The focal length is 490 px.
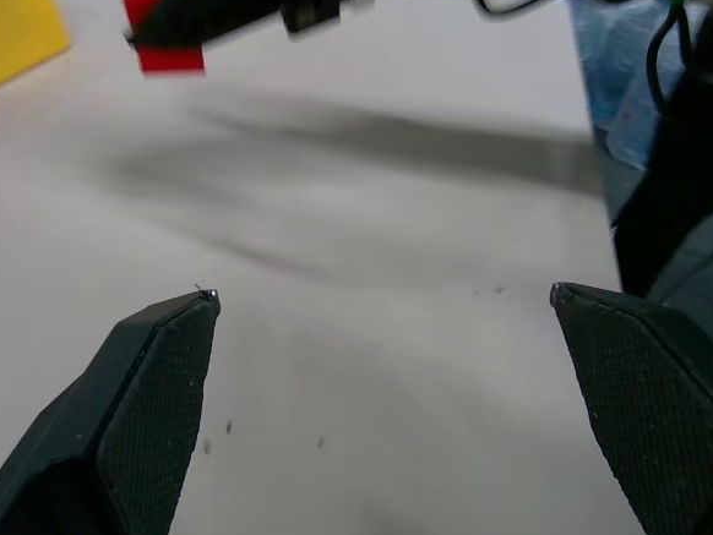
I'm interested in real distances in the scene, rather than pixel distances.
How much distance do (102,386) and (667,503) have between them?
7.9 centimetres

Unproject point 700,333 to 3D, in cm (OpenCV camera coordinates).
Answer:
(5.1, 1.0, 7.2)

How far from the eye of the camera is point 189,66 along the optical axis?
24.6cm

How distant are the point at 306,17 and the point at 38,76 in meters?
0.284

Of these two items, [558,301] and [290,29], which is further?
[290,29]

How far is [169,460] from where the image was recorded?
0.236ft

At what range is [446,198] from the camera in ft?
0.906

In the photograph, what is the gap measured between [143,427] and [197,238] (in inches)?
7.70

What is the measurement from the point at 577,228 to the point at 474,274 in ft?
0.238

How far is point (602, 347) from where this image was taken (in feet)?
0.280

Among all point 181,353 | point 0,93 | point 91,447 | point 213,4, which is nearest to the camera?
point 91,447

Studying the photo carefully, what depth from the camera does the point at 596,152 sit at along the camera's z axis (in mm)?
316

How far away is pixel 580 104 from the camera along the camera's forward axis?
0.367m

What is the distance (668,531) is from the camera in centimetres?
6.7

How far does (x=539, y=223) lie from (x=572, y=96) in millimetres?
173

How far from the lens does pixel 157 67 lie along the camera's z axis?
24.4 cm

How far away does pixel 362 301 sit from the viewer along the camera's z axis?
0.217 m

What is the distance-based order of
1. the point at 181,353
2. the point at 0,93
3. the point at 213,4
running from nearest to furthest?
the point at 181,353
the point at 213,4
the point at 0,93

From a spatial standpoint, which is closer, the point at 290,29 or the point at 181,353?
the point at 181,353

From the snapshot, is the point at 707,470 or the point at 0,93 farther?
the point at 0,93

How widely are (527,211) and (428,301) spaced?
93 mm

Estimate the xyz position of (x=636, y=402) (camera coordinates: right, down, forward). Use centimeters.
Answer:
(4.3, 2.1, 7.5)

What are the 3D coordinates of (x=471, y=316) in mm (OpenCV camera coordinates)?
(50, 21, 212)
